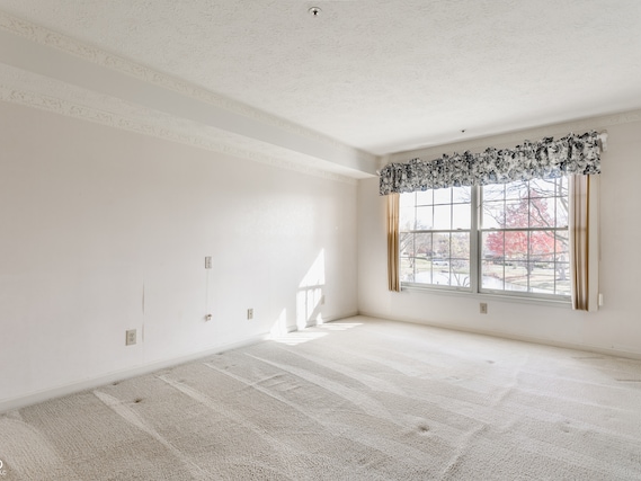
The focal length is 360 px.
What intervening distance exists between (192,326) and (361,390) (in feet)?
5.94

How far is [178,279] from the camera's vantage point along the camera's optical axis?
138 inches

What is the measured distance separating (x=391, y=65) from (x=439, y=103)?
0.91 meters

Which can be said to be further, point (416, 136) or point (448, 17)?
point (416, 136)

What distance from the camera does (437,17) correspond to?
6.87 feet

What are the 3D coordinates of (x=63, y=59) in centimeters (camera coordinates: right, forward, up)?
(-168, 240, 119)

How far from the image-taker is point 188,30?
2289 mm

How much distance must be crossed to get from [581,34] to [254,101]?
2.55m

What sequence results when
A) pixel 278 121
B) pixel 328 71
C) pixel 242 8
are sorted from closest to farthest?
1. pixel 242 8
2. pixel 328 71
3. pixel 278 121

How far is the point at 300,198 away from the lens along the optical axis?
482 centimetres

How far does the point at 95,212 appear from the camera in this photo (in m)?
2.95

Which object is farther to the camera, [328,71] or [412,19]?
[328,71]

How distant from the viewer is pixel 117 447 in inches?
81.1

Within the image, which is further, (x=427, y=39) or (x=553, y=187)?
(x=553, y=187)

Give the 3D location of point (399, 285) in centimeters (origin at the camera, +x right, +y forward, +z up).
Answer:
(116, 519, -66)

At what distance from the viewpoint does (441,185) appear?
4745 mm

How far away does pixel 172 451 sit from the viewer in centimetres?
203

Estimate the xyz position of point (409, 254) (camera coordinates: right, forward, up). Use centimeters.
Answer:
(132, 526, -20)

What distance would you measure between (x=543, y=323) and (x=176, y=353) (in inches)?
157

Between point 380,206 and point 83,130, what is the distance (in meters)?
3.82

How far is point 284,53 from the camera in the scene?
99.1 inches

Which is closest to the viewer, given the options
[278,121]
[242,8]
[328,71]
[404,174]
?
[242,8]

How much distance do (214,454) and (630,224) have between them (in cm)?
421
